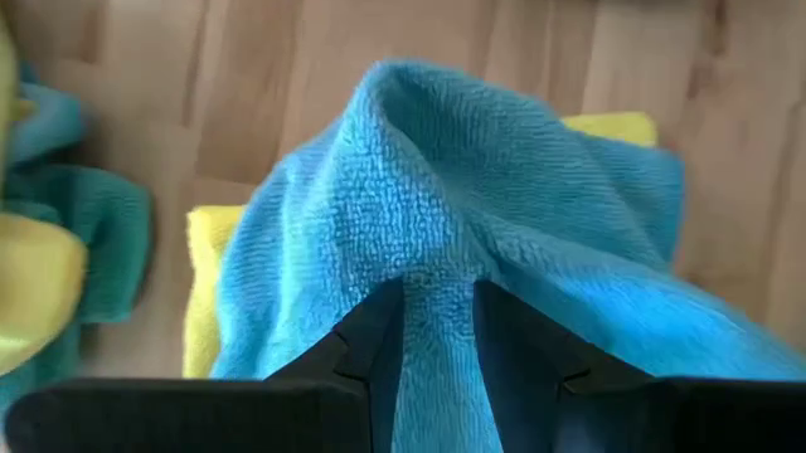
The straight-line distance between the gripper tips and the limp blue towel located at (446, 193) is 29mm.
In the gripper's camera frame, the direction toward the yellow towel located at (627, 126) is up.
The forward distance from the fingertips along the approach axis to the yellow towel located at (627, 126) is 69mm.
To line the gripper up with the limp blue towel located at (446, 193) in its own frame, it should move 1mm right and 27mm up.
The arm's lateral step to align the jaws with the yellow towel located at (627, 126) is 78mm right.
